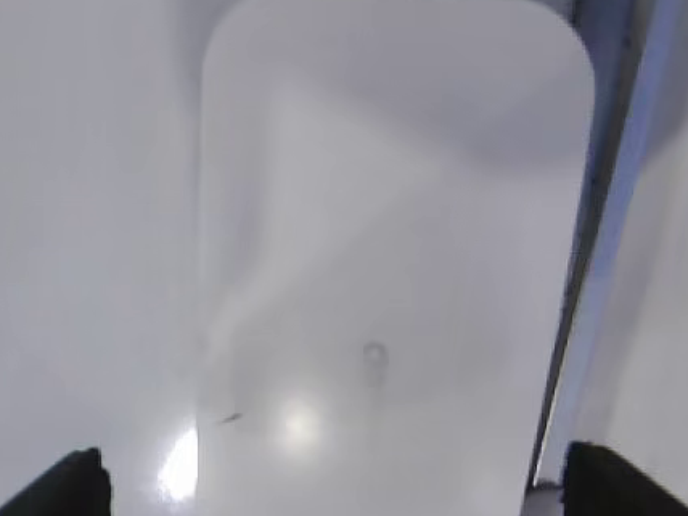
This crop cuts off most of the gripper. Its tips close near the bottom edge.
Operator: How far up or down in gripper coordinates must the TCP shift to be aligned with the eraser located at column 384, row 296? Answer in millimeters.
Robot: 24 mm up
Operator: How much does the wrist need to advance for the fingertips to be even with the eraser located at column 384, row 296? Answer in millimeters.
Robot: About 24 mm
